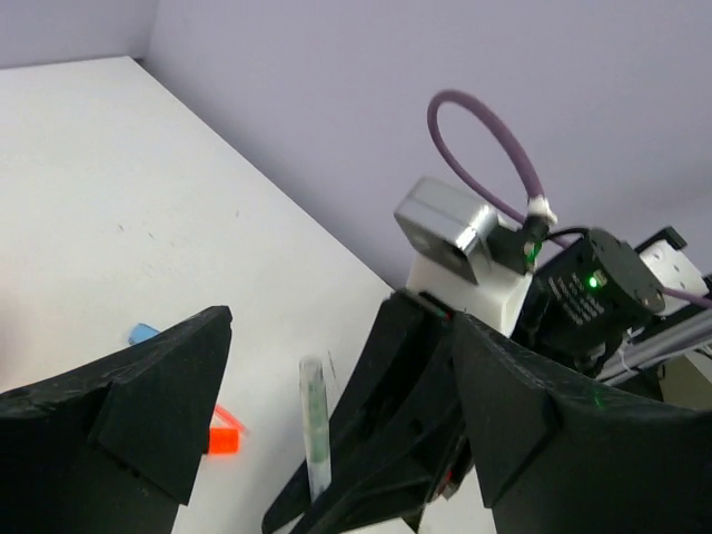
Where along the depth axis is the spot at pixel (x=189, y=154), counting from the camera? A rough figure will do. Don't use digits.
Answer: Seventy-one centimetres
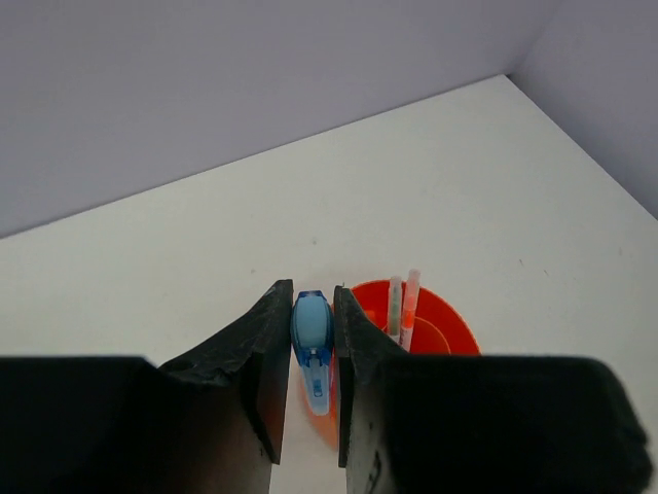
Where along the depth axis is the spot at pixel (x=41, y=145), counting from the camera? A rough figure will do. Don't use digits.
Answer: Thirty-five centimetres
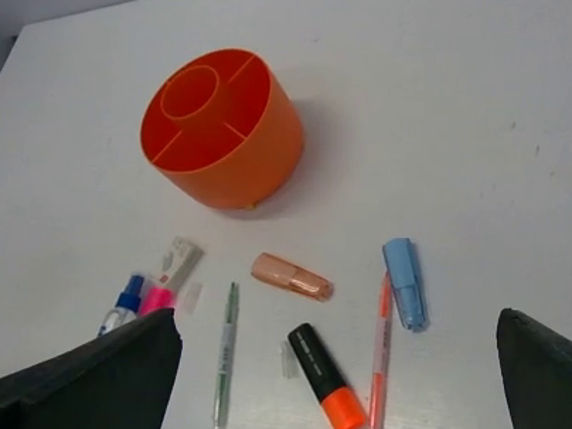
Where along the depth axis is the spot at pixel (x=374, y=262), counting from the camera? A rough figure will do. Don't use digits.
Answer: Fifty centimetres
